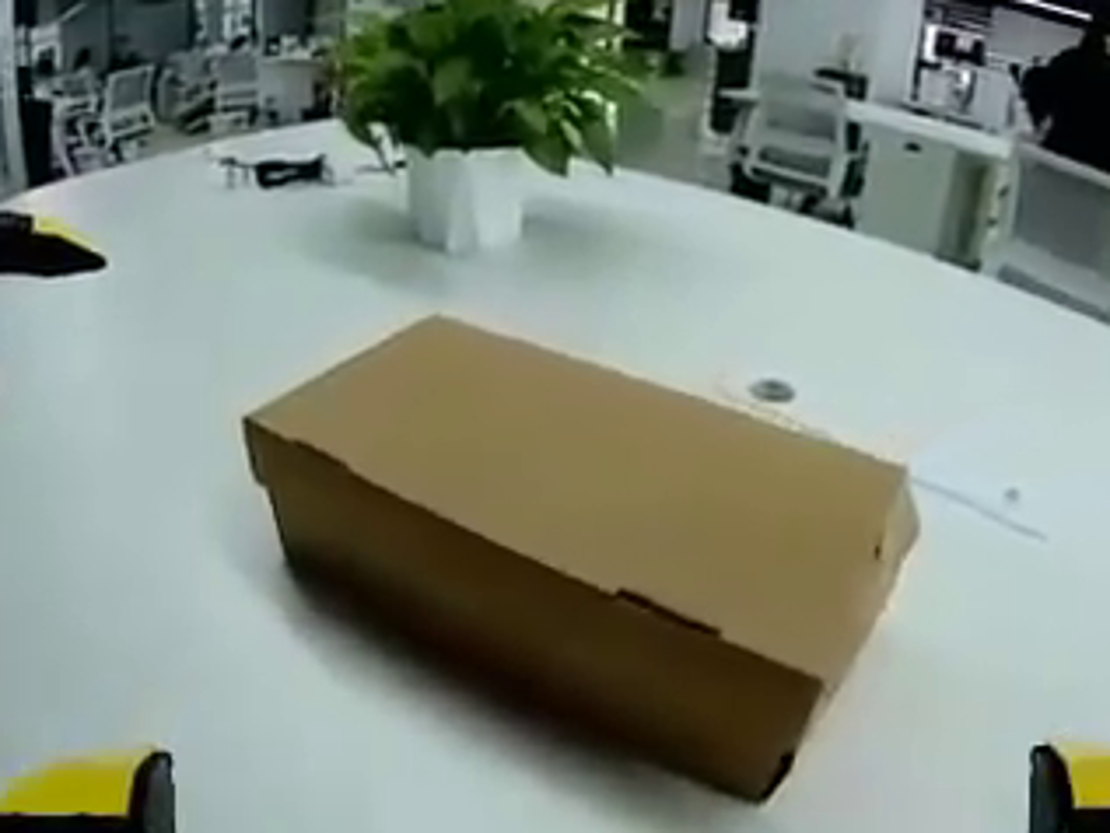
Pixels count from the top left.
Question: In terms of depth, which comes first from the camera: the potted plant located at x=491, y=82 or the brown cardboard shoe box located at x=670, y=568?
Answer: The brown cardboard shoe box

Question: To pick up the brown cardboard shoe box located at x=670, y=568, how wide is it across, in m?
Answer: 0.169 m

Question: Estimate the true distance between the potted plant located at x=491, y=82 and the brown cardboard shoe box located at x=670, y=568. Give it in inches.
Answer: 25.5 in

